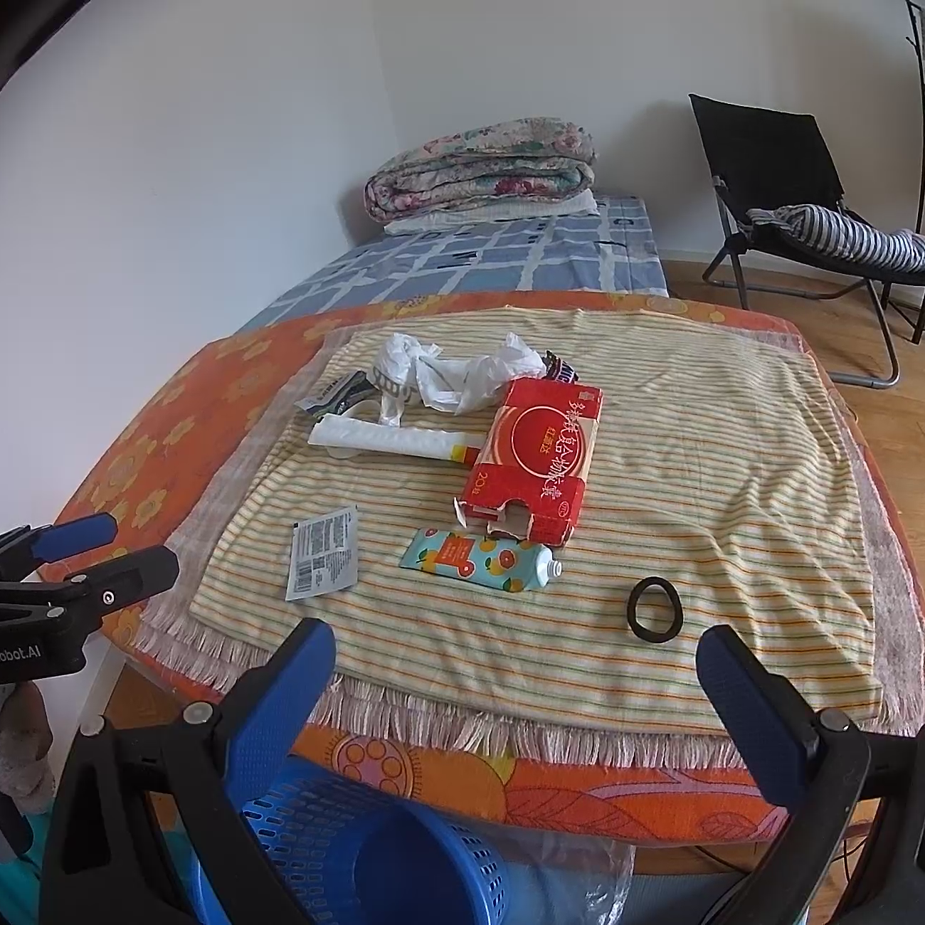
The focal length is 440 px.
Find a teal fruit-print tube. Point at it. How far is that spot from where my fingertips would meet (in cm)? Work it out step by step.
Where the fingertips would meet: at (515, 615), depth: about 12.9 cm
Teal fruit-print tube: at (479, 559), depth: about 28.4 cm
Ahead = object depth - fingertip depth = 28.4 - 12.9 = 15.5 cm
Right of the fingertips: about -2.2 cm
Down from the fingertips: about 0.6 cm
Distance = sqrt(ahead^2 + right^2 + down^2) = sqrt(15.5^2 + (-2.2)^2 + 0.6^2) = 15.7 cm
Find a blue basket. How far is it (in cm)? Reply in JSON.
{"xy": [366, 854], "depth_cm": 35.3}
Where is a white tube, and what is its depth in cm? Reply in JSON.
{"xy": [387, 436], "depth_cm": 35.9}
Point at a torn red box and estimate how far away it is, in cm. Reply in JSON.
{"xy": [534, 459], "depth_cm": 31.7}
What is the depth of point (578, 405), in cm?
34.5
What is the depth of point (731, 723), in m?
0.082
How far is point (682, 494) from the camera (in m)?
0.311
